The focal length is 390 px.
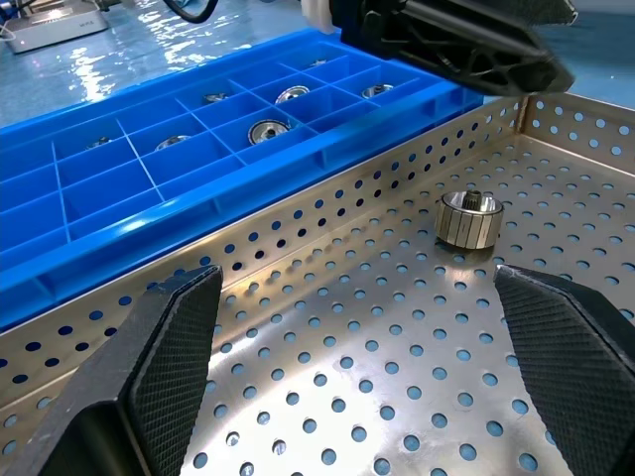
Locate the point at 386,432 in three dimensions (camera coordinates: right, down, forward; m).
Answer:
(0.031, 0.081, 0.160)

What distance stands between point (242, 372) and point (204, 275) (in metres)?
0.12

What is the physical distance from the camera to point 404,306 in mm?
206

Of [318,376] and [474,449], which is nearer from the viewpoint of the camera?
[474,449]

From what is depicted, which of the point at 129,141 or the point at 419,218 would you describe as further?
the point at 129,141

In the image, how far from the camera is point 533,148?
296 millimetres

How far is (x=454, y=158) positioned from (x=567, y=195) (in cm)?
7.8

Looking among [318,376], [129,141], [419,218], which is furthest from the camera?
[129,141]

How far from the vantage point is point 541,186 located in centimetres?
26.1

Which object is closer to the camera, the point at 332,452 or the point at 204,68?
the point at 332,452

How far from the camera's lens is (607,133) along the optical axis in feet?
0.85

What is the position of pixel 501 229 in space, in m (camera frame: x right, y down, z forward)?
(0.116, -0.005, 0.236)

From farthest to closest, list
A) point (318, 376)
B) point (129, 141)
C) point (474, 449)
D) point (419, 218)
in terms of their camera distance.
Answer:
point (129, 141) > point (419, 218) > point (318, 376) > point (474, 449)

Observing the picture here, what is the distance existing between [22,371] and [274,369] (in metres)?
0.12

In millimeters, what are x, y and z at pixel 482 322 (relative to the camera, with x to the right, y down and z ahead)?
(84, 42, 191)

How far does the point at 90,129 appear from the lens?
35.3 centimetres

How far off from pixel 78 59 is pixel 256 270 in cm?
76.3

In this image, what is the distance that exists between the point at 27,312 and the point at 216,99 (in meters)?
0.26

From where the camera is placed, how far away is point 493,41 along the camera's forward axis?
147mm

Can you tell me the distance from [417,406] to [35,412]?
18.5 centimetres

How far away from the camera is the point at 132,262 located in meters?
0.20

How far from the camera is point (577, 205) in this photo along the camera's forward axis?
0.24 metres

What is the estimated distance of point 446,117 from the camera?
10.98 inches
